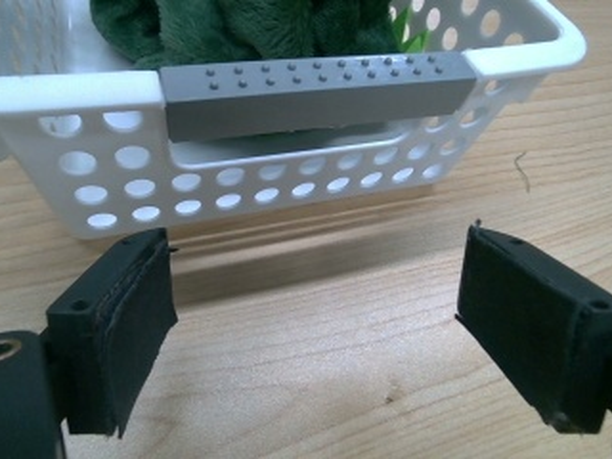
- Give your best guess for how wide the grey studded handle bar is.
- 17 millimetres
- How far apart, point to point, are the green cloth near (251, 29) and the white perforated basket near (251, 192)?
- 52 millimetres
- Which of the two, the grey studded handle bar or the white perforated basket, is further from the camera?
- the white perforated basket
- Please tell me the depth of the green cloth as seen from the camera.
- 131 millimetres
